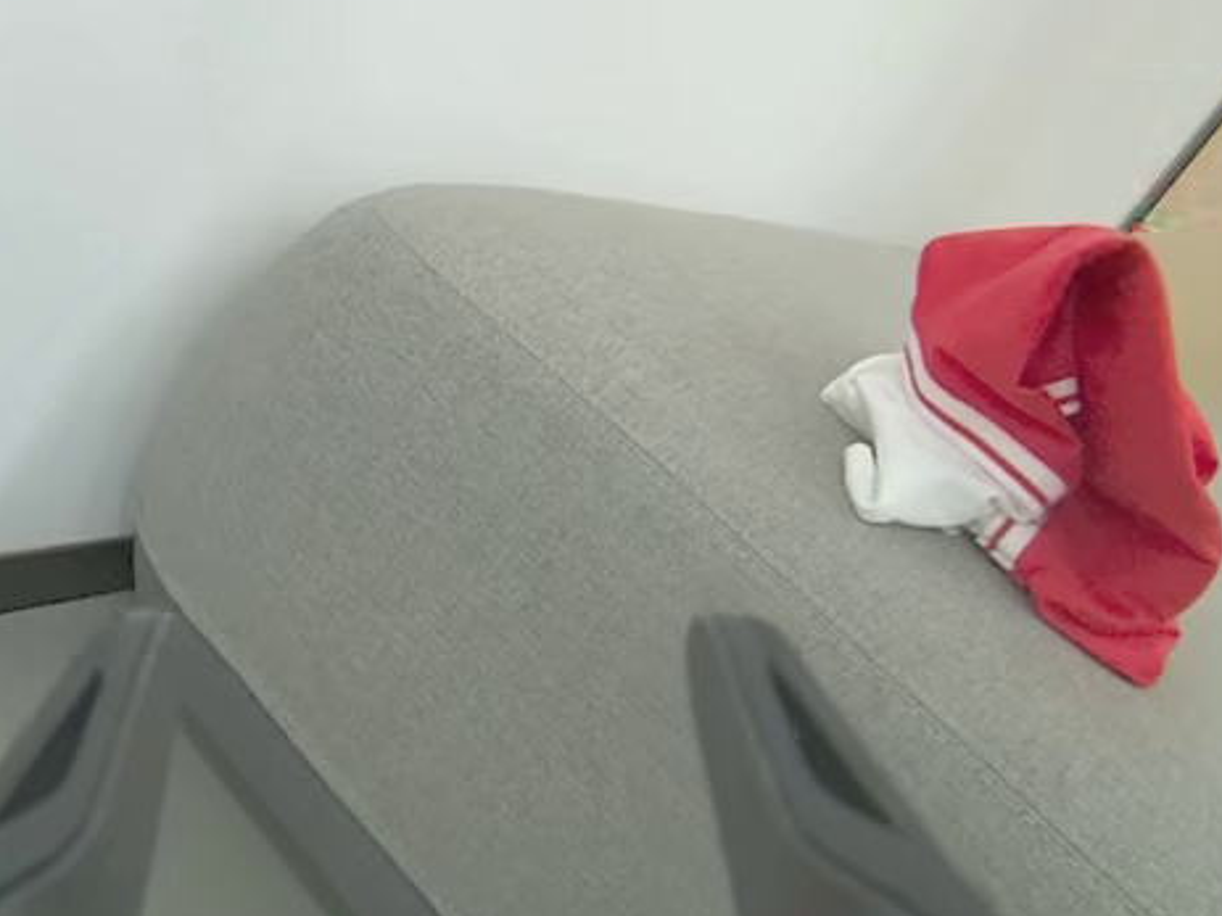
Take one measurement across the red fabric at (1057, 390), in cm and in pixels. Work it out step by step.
Actual span ≈ 17.5 cm
Edges: (1008, 231), (1149, 682)
Apparent span = sqrt((1149 - 1008)^2 + (682 - 231)^2) = 473 px
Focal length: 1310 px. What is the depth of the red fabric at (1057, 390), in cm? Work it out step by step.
Depth = focal length * actual span / apparent span = 1310 * 17.5 / 473 = 48.5 cm
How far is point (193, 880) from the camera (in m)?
0.65
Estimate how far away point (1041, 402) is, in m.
0.48
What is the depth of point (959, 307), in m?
0.50
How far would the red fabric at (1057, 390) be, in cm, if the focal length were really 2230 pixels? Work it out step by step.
Depth = focal length * actual span / apparent span = 2230 * 17.5 / 473 = 82.5 cm
